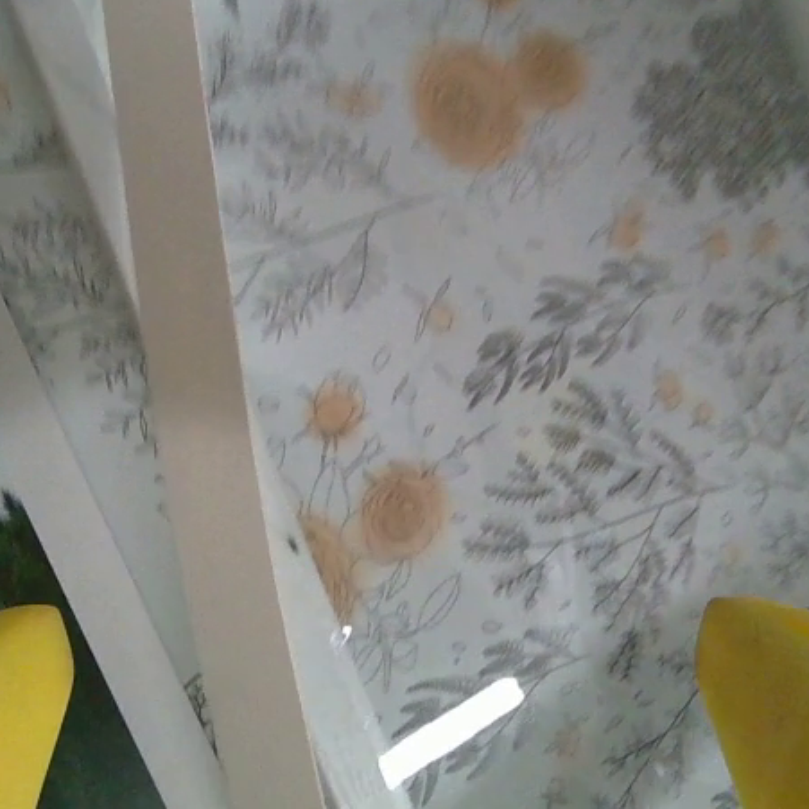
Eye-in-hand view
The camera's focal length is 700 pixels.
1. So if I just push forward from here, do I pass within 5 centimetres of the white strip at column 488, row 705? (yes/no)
No
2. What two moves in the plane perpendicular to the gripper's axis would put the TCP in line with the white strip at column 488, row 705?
Shift 36 millimetres right and 118 millimetres down.
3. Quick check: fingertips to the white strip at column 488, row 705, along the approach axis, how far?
Around 85 millimetres forward.
